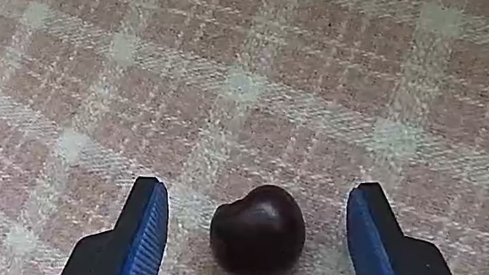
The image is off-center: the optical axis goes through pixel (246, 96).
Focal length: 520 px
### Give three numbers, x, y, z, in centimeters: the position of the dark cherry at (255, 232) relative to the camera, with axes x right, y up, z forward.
0.1, -4.1, 12.1

